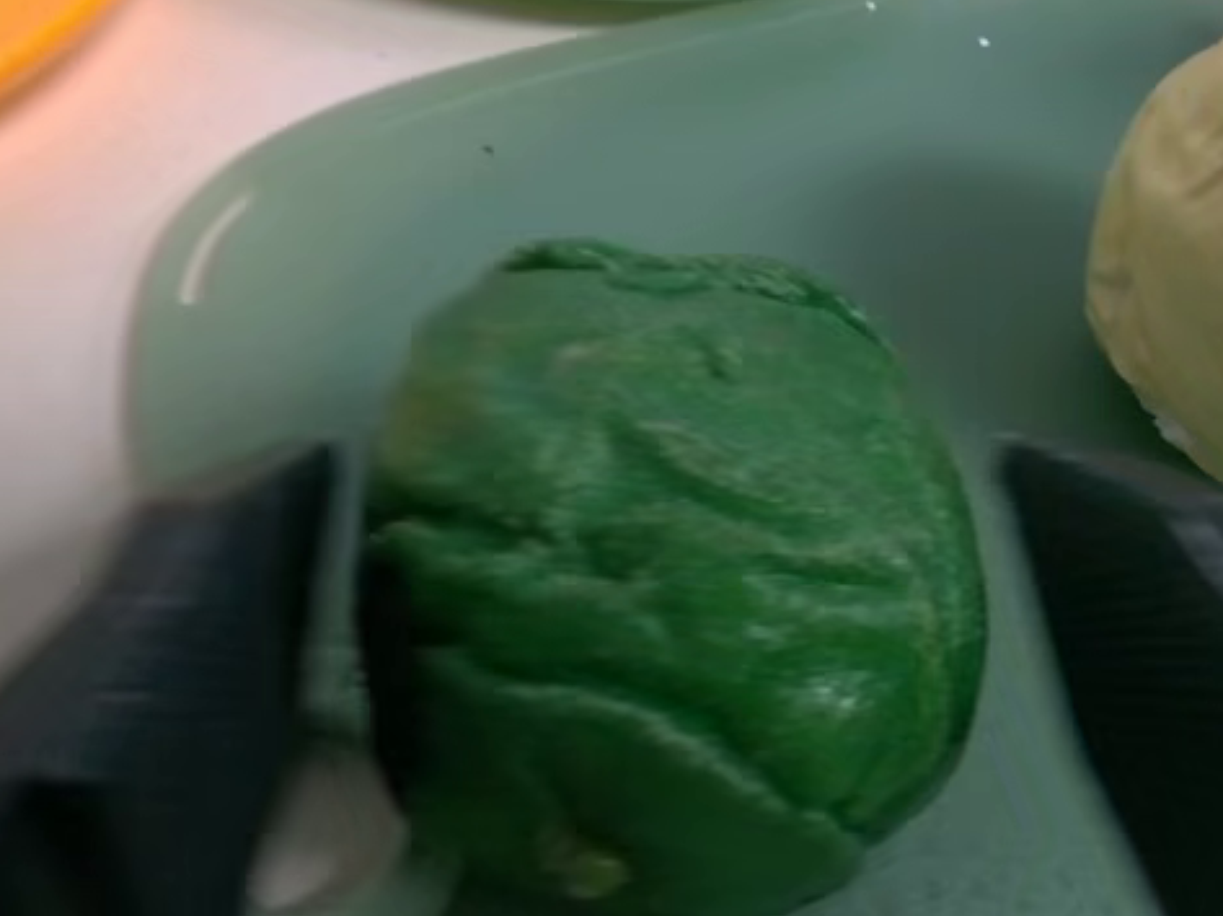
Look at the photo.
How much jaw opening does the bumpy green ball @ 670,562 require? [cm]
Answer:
Roughly 5.1 centimetres
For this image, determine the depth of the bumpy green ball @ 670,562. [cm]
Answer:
Roughly 7.5 centimetres
